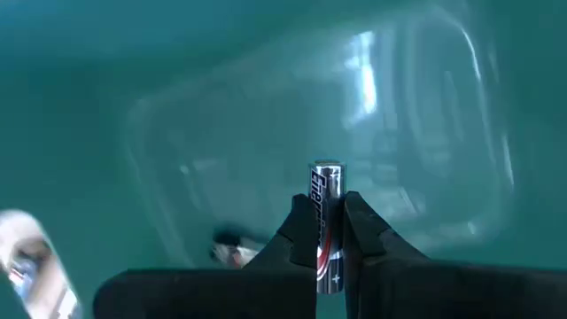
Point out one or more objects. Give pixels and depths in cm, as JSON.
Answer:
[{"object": "silver-and-black battery", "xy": [325, 199], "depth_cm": 9.5}]

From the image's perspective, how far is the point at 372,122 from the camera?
0.443ft

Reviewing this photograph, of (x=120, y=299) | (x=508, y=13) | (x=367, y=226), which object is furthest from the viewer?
(x=508, y=13)

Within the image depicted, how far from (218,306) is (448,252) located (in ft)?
0.456

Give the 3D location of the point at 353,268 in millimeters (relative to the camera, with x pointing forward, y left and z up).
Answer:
(68, -16, -25)

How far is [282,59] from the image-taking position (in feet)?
0.427

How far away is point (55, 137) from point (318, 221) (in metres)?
0.100

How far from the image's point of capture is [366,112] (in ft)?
0.440

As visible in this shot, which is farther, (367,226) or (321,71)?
(321,71)

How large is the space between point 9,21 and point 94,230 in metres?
0.080

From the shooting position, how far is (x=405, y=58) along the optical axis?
0.127 m

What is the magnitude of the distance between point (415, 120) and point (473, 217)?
0.180 feet

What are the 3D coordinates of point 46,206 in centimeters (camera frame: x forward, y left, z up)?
(10.1, 8.5, -1.6)

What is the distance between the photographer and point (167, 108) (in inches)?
5.50

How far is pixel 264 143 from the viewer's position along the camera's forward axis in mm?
141

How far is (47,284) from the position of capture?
168 mm

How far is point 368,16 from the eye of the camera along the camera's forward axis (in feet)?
0.401

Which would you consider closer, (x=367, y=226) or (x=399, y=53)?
(x=367, y=226)
